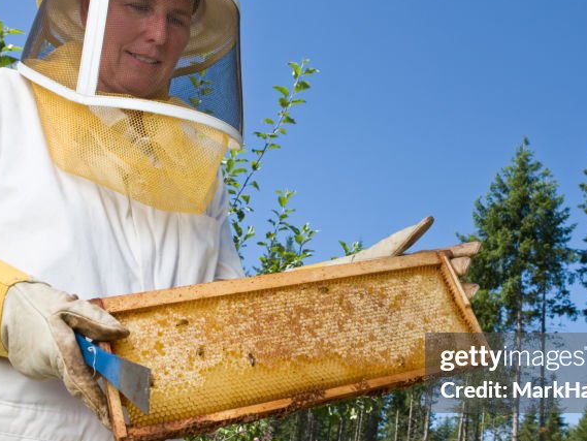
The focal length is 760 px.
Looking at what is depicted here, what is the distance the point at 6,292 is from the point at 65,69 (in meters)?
0.66

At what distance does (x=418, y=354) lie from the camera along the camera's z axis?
70.6 inches

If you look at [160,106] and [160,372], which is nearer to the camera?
[160,372]

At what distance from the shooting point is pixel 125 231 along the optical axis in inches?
74.8

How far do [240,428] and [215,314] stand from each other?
244 cm

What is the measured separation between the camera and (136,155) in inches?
73.0

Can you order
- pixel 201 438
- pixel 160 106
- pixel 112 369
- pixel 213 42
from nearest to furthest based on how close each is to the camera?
pixel 112 369, pixel 160 106, pixel 213 42, pixel 201 438

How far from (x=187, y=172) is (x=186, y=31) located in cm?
43

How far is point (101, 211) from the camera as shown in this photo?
184cm

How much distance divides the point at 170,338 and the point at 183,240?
0.51 metres

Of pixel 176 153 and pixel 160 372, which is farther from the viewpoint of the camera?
pixel 176 153

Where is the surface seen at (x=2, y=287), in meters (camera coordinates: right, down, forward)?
(-0.55, 0.13, 1.45)

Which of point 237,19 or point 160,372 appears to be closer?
point 160,372

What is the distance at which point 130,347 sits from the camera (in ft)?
4.86

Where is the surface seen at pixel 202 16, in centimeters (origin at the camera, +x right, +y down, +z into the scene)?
(-26, -59, 223)

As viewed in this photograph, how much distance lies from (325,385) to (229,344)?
25cm

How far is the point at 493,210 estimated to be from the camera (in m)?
34.1

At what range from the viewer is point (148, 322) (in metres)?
1.51

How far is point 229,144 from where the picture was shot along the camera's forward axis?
208cm

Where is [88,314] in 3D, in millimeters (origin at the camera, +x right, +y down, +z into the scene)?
(-376, 173, 1394)

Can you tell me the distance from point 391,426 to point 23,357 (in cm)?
3876

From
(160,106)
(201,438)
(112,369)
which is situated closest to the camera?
(112,369)

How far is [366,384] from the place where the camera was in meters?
1.69
